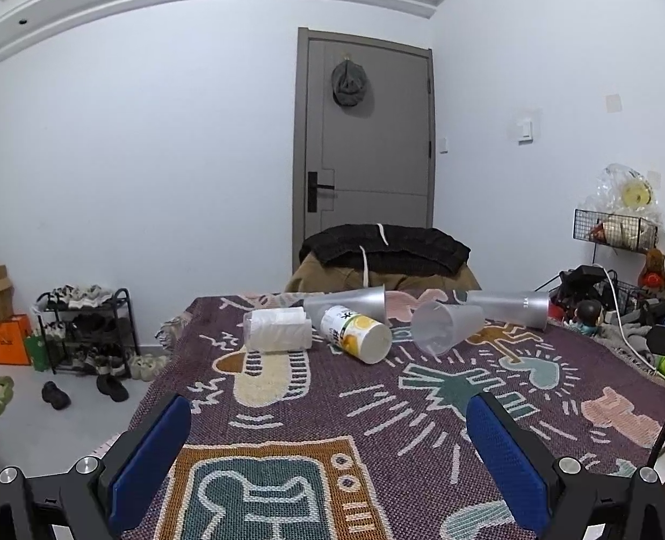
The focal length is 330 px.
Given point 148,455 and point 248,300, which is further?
point 248,300

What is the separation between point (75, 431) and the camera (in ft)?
3.557

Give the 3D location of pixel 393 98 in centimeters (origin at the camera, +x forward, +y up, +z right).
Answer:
(185.8, 108.3, 38.2)

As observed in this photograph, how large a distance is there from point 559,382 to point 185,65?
2171 millimetres

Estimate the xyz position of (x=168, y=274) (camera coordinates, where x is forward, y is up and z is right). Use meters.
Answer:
(1.794, -0.013, -0.967)

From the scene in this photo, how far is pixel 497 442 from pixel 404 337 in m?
0.504

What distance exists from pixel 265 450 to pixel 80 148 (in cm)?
211.5

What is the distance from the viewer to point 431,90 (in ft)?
6.219

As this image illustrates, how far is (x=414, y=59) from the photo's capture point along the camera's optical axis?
1.823m

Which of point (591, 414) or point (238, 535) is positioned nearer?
point (238, 535)

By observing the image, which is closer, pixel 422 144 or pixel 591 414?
pixel 591 414

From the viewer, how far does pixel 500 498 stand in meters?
0.213

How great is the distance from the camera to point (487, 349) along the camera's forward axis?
52.5 cm

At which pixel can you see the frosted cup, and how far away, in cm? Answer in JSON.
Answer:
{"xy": [447, 327], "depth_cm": 48.2}

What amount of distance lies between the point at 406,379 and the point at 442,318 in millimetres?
117

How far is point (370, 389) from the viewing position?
0.409 meters

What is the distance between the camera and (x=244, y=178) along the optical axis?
1.783 metres

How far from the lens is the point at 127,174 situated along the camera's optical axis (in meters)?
1.608
